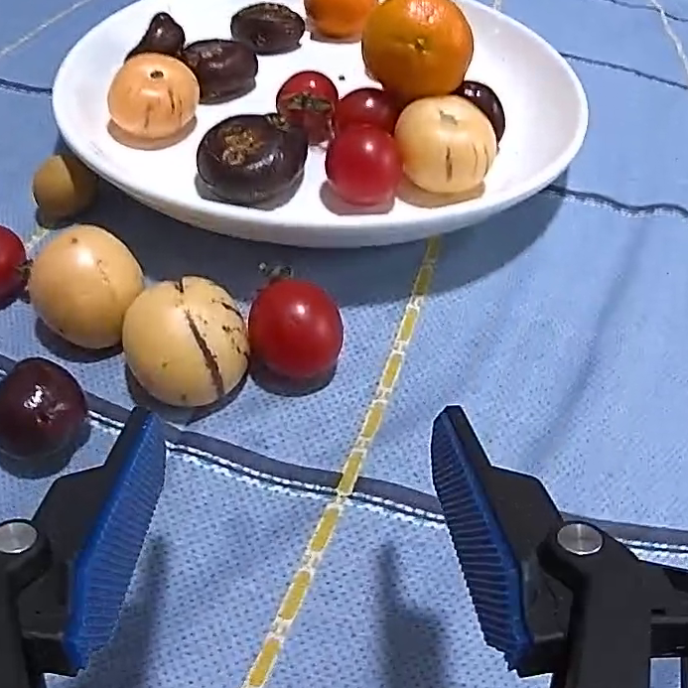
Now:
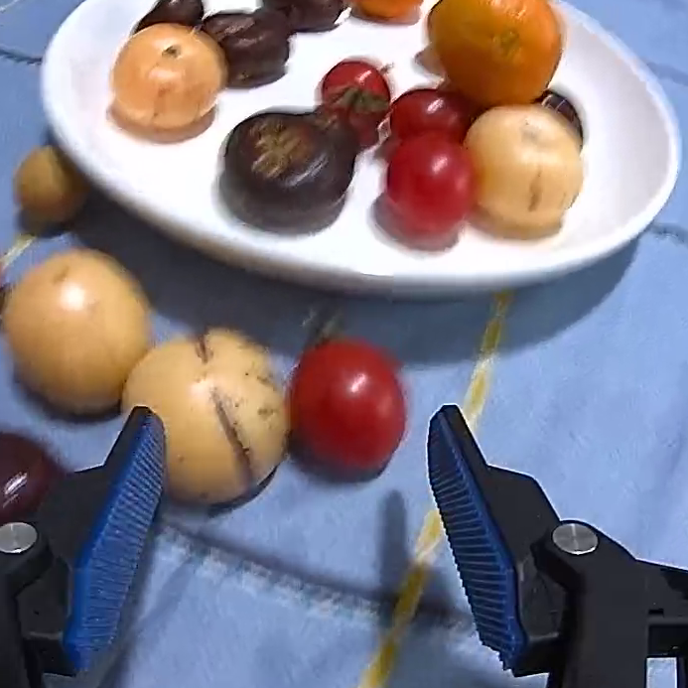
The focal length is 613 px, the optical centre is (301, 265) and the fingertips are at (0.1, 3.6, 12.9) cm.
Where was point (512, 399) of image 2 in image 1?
[438, 330]
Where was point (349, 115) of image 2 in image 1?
[302, 115]
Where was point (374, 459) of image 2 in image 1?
[319, 369]
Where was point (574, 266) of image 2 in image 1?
[482, 215]
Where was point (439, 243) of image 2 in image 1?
[374, 206]
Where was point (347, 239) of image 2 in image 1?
[300, 208]
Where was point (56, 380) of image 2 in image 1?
[70, 320]
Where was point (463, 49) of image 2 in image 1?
[386, 54]
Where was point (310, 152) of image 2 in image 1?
[264, 145]
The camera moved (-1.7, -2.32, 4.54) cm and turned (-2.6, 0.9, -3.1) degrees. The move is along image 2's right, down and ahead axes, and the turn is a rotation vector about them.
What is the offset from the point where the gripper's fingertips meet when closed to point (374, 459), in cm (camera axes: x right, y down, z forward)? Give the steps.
Same point in image 1: (319, 369)
Lens distortion: small
With the camera's turn undone = (319, 369) rotated by (2.6, -0.9, 3.1) degrees = (304, 341)
Parallax in y = 341 - 459 = -118 px
Pixels from centre = 341 - 265 = 76 px
Depth = (focal length * move down - pixels from centre * move ahead) / parallax = (613 * (-2.32) - 76 * 4.54) / (-118) = (-1422.16 - 345.04) / (-118) = -1767.2 / (-118) = 15.0 cm
Right of the camera ≈ 1.9 cm
Down from the camera ≈ 4.9 cm
From the fingertips = (right, down, depth) - fingertips = (1.9, 4.9, 15.0) - (0.1, 3.6, 12.9) = (1.8, 1.3, 2.1) cm
Between the fingers? no
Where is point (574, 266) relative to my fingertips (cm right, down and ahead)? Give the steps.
Same point in image 1: (482, 215)
Lens distortion: too large to triangulate
Estimated depth ≈ 15.5 cm
Right of the camera ≈ 7.4 cm
Down from the camera ≈ 0.0 cm
From the fingertips = (right, down, depth) - fingertips = (7.4, 0.0, 15.5) - (0.1, 3.6, 12.9) = (7.3, -3.6, 2.6) cm
Between the fingers? no
